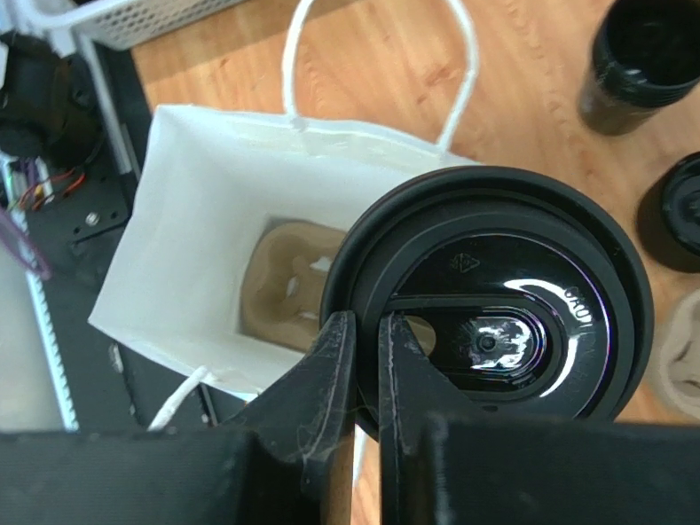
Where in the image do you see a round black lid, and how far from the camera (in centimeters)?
(487, 293), 14.5 centimeters

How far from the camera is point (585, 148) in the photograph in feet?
1.747

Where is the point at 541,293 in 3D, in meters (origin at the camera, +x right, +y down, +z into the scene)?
(0.049, 0.008, 0.144)

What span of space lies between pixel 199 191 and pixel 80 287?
0.902ft

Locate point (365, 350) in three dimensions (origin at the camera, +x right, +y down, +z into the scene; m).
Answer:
(0.004, 0.020, 0.131)

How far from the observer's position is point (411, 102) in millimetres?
562

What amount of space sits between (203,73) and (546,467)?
0.623m

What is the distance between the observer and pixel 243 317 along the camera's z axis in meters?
0.502

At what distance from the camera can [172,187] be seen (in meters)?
0.319

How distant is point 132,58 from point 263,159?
34.7 cm

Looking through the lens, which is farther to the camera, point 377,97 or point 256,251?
point 377,97

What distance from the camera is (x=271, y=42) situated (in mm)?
593

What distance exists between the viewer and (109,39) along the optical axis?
572mm

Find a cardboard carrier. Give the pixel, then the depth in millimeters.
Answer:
(292, 280), 541 millimeters

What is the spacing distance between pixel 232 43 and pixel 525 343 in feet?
1.778

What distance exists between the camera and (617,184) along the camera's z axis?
1.714 feet

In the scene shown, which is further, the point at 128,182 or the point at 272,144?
the point at 128,182

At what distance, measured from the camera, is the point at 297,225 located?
19.94 inches

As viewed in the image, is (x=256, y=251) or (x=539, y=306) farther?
(x=256, y=251)
